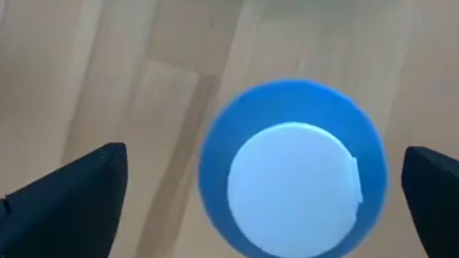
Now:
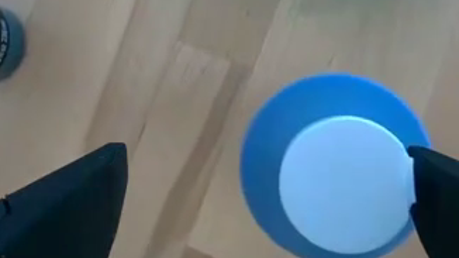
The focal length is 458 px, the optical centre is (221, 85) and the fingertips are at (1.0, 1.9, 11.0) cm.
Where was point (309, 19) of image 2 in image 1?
[271, 23]
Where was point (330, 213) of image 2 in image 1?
[279, 221]
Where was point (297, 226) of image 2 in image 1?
[249, 236]
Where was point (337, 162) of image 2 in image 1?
[282, 170]
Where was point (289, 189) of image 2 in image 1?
[240, 197]
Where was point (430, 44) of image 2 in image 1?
[390, 38]
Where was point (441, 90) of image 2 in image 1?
[405, 83]
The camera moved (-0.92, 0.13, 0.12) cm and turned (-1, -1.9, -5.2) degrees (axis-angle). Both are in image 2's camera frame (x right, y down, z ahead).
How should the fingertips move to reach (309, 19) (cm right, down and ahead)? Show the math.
Match in image 1: (271, 23)
Lens distortion: small
Corrected for the turn = (271, 23) rotated by (1, 1.9, 5.2) degrees = (292, 20)
Disparity in x = 292 - 309 = -17 px
Pixels from centre = 292 - 221 = 71 px
Depth = (focal length * move right - pixels from centre * move ahead) / disparity = (458 * (-0.92) - 71 * 0.12) / (-17) = (-421.36 - 8.52) / (-17) = -429.88 / (-17) = 25.3 cm
Right of the camera = (x - centre x) * depth / focal length = (309 - 221) * 25.3 / 458 = 4.9 cm
Down from the camera = (y - centre y) * depth / focal length = (19 - 85) * 25.3 / 458 = -3.6 cm
From the fingertips = (right, down, depth) - fingertips = (4.9, -3.6, 25.3) - (1.0, 1.9, 11.0) = (3.9, -5.5, 14.3) cm
If I closed now, would that point be between the fingertips? no
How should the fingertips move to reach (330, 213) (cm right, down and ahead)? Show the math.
Match in image 1: (279, 221)
Lens distortion: small
Corrected for the turn = (279, 221) rotated by (1, 1.9, 5.2) degrees = (282, 218)
Disparity in x = 282 - 330 = -48 px
Pixels from centre = 282 - 221 = 61 px
Depth = (focal length * move right - pixels from centre * move ahead) / disparity = (458 * (-0.92) - 61 * 0.12) / (-48) = (-421.36 - 7.32) / (-48) = -428.68 / (-48) = 8.9 cm
Right of the camera = (x - centre x) * depth / focal length = (330 - 221) * 8.9 / 458 = 2.1 cm
Down from the camera = (y - centre y) * depth / focal length = (213 - 85) * 8.9 / 458 = 2.5 cm
From the fingertips = (right, down, depth) - fingertips = (2.1, 2.5, 8.9) - (1.0, 1.9, 11.0) = (1.1, 0.6, -2.1) cm
If I closed now, would that point be between the fingertips? yes
